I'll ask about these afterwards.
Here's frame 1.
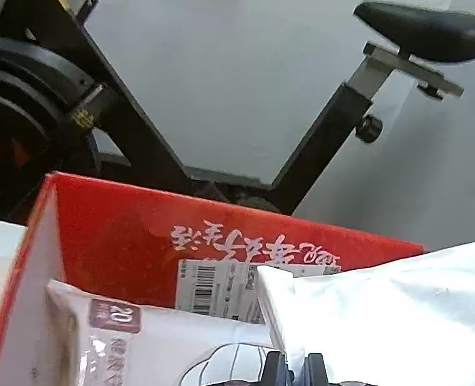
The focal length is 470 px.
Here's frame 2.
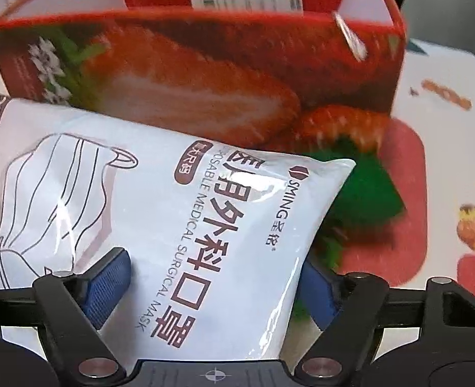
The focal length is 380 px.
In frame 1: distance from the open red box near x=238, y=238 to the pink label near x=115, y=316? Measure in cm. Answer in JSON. {"value_cm": 11.9}
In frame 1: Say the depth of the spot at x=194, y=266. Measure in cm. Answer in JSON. {"value_cm": 34.9}
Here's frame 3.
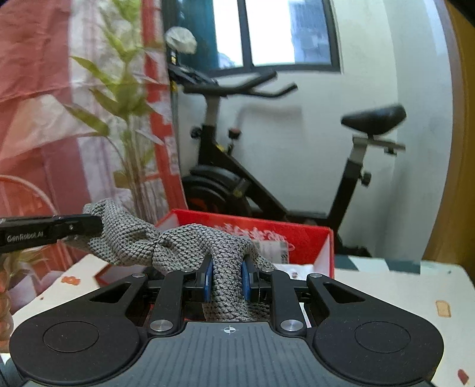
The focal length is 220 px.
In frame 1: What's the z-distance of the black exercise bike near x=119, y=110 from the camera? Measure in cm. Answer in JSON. {"value_cm": 78.1}
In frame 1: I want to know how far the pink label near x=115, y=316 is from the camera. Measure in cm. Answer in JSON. {"value_cm": 25.5}
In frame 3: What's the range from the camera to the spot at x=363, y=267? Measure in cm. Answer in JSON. {"value_cm": 42.0}
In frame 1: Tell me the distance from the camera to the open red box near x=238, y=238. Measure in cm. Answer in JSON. {"value_cm": 34.4}
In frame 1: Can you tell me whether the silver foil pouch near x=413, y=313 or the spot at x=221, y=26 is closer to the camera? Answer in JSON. {"value": "silver foil pouch near x=413, y=313"}
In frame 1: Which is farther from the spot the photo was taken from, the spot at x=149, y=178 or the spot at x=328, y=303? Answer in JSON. {"value": "spot at x=149, y=178"}
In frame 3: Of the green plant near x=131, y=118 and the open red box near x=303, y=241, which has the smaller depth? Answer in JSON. {"value": "open red box"}
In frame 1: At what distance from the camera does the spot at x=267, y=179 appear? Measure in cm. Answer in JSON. {"value_cm": 117.5}
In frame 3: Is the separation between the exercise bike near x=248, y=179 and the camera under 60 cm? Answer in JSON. {"value": false}
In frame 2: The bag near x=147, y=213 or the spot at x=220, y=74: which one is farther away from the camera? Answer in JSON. {"value": "spot at x=220, y=74"}
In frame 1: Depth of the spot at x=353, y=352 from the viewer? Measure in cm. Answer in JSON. {"value_cm": 16.3}
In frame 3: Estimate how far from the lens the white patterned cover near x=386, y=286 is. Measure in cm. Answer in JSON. {"value_cm": 34.6}
